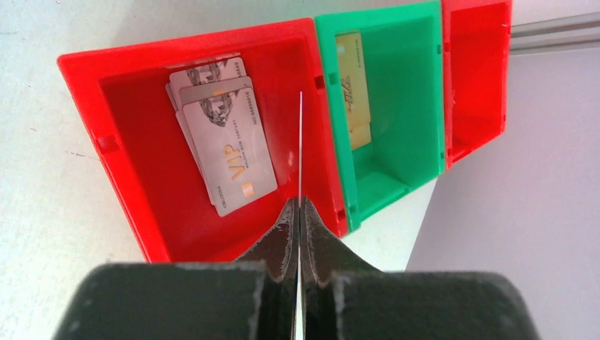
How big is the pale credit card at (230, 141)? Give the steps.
True size ~ 8.4 cm
Edges: (216, 96), (250, 202)
Apparent size = sqrt((250 - 216)**2 + (202 - 96)**2) = 111 px
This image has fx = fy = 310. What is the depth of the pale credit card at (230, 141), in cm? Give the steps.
Distance = focal length * true size / apparent size = 310 * 8.4 / 111 = 23.5 cm
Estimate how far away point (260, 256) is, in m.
0.080
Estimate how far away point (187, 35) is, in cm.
20.1
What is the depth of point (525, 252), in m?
0.373
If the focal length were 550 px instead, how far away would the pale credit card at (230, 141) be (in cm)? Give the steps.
Distance = focal length * true size / apparent size = 550 * 8.4 / 111 = 41.6 cm
